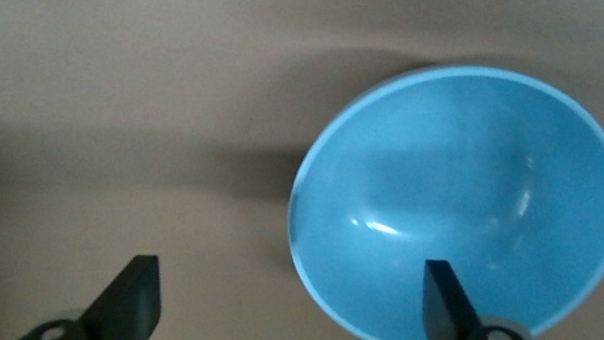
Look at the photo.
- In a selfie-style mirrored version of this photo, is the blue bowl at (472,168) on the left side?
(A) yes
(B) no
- (A)
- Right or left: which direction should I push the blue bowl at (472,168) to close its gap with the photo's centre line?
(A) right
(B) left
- (B)
